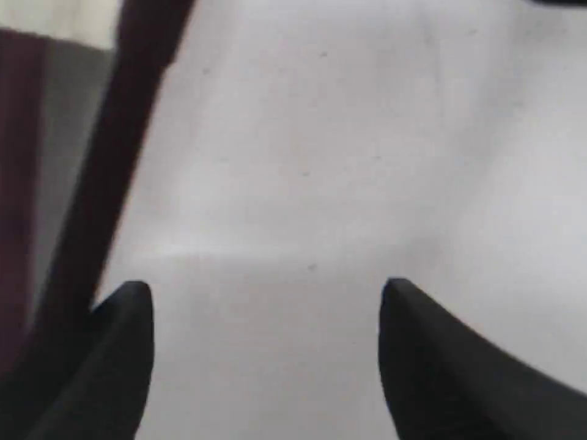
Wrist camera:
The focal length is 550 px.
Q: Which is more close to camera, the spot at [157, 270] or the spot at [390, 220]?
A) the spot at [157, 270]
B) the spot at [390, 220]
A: A)
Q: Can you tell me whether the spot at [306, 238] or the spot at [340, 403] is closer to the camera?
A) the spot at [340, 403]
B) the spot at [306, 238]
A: B)
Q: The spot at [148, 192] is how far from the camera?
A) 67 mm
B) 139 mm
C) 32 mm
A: B)
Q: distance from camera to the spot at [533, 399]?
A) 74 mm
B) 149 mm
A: A)
